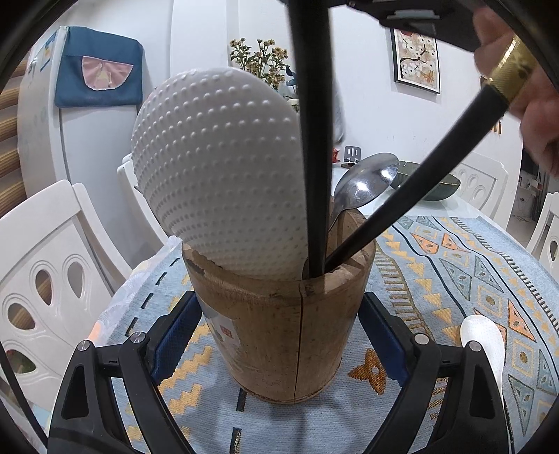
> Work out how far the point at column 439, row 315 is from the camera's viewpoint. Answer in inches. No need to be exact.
7 in
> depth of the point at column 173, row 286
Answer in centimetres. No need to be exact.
23 cm
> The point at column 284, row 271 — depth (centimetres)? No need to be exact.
7 cm
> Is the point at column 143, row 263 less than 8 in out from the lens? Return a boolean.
false
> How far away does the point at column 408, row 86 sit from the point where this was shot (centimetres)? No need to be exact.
69 cm
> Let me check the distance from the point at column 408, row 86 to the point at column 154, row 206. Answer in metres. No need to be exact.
1.14 m
